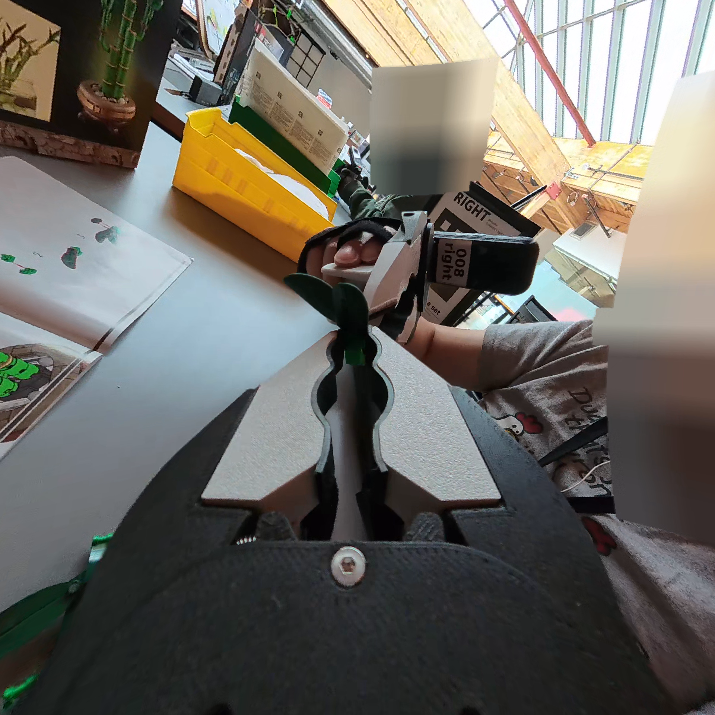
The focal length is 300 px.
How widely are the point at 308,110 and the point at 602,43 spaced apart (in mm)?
7162

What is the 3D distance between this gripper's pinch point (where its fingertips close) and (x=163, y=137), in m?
0.686

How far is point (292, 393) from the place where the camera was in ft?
0.306

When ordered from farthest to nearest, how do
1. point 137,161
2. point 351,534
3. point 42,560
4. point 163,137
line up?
1. point 163,137
2. point 137,161
3. point 351,534
4. point 42,560

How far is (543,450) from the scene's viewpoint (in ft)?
1.192

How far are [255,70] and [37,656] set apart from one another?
943mm

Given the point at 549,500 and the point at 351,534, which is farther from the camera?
the point at 351,534

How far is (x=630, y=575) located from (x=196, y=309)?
0.491 meters

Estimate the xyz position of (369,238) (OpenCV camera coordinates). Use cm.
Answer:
(0.8, -8.1, 20.6)

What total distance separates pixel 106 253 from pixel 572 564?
1.297 ft

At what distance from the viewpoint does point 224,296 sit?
14.43 inches

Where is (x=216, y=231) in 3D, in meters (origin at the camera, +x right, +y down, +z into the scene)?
(-0.218, -0.195, 0.463)

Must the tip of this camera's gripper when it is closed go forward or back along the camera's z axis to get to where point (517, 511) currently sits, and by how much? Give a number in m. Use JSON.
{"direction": "back", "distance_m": 0.091}

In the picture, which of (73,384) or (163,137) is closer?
(73,384)

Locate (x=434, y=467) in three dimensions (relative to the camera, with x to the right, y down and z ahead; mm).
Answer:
(18, 26, 71)

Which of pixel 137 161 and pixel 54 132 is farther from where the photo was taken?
pixel 137 161

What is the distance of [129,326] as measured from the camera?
255mm

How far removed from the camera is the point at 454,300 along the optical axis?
0.688 meters

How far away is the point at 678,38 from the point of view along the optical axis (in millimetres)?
4100

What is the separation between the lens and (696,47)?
4.004m

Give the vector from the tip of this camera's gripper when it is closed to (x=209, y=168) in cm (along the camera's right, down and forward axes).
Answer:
(-22.4, -27.2, 30.0)

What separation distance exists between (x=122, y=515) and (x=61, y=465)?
0.144ft

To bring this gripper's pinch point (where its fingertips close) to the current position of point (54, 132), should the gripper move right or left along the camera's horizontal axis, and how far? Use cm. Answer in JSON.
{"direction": "left", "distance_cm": 32.6}

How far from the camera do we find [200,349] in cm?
28.8

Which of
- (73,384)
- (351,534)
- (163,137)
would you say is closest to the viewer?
(73,384)

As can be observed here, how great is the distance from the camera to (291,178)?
62.9 cm

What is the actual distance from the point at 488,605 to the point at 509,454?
36mm
